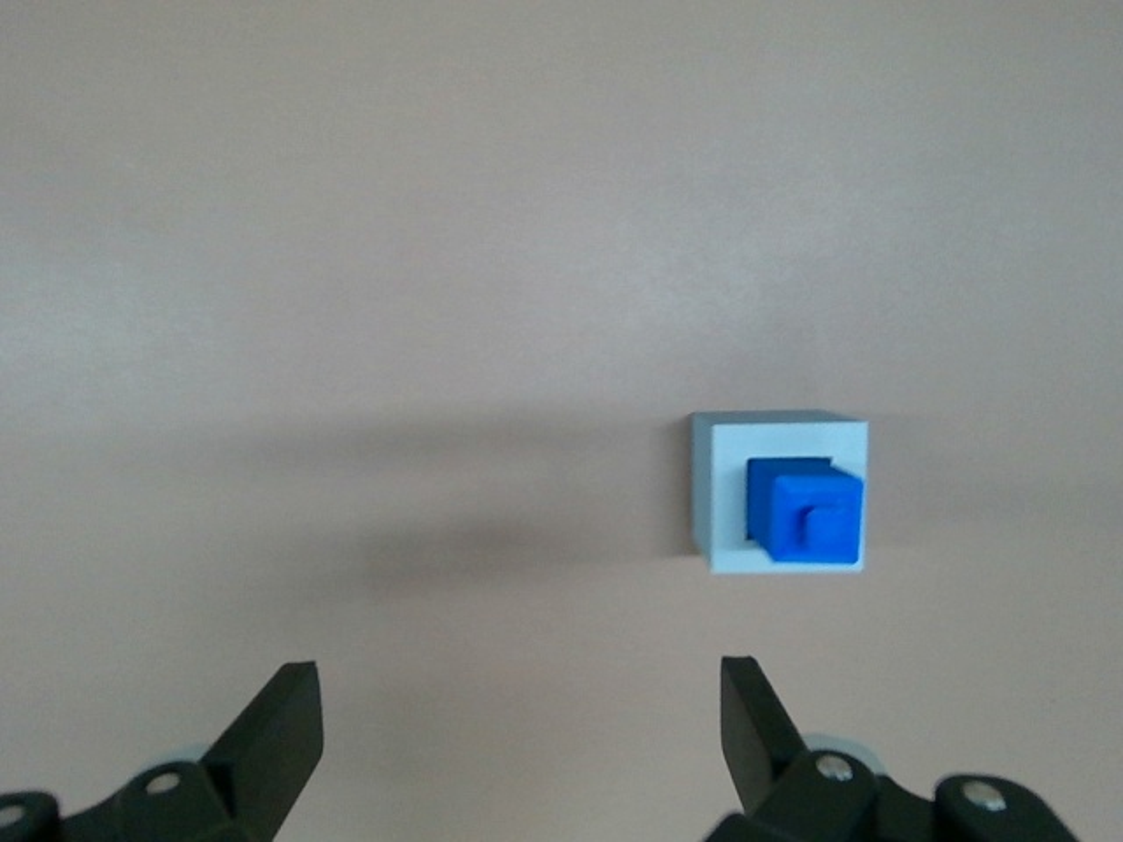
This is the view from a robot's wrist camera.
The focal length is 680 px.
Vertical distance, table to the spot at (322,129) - 0.0 centimetres.
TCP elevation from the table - 32.7 centimetres.
